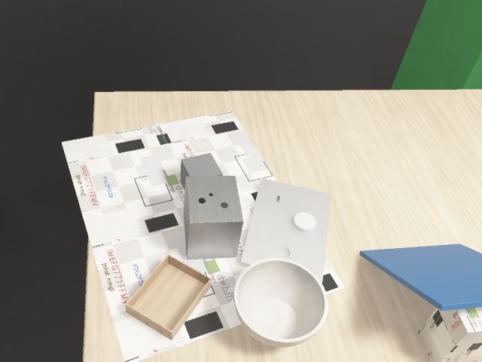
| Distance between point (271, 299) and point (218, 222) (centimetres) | 12.1 cm |
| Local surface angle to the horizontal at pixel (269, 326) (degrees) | 0° |
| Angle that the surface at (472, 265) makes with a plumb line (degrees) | 52° |
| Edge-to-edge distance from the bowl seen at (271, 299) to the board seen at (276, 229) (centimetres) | 2.4 cm |
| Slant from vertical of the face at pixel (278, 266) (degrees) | 11° |
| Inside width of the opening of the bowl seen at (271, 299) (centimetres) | 10.2 cm |
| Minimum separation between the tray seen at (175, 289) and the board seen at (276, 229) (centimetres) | 5.1 cm |
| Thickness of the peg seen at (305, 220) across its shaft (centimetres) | 3.2 cm |
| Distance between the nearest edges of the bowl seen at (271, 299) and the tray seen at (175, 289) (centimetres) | 4.1 cm |
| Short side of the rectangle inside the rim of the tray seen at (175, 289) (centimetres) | 6.3 cm |
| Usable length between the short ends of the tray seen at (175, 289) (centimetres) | 8.3 cm |
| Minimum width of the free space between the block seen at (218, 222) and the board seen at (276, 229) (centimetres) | 0.6 cm |
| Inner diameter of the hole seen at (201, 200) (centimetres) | 1.0 cm |
